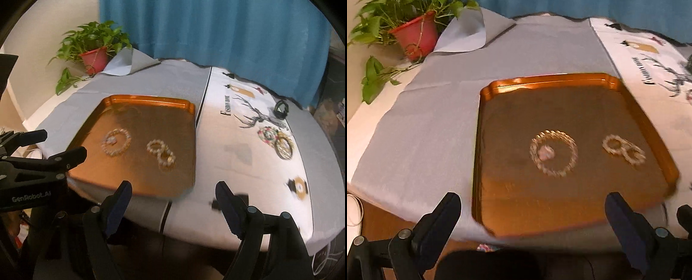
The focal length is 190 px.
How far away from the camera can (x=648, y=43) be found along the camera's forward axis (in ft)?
1.445

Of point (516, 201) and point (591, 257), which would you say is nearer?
point (591, 257)

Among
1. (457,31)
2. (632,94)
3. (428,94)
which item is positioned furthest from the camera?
(457,31)

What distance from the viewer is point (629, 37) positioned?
467 mm

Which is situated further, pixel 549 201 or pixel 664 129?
pixel 664 129

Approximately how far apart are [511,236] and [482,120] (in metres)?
0.174

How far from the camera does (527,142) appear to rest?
9.84 inches

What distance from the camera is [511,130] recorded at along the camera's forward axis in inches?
10.50

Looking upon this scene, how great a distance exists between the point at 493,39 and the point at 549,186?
0.479m

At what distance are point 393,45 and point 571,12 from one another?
2.085 ft

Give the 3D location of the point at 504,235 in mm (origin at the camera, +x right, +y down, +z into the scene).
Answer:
(-18, 100, 176)

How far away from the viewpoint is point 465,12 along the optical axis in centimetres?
43.9

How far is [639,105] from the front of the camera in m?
0.246

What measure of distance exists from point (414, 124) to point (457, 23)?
0.366 meters

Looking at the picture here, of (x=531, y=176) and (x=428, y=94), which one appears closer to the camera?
(x=531, y=176)

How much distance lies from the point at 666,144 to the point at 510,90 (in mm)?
276

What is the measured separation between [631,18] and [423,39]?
26.22 inches

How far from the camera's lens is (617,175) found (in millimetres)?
202

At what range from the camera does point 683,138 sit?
8.49 inches

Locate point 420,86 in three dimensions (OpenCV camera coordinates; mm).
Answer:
(-240, -127, 392)

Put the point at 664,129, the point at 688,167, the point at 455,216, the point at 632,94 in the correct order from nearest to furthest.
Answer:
the point at 455,216
the point at 688,167
the point at 664,129
the point at 632,94

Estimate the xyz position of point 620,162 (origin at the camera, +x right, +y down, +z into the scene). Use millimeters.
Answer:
(127, 29, 211)

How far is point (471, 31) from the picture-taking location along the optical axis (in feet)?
1.648
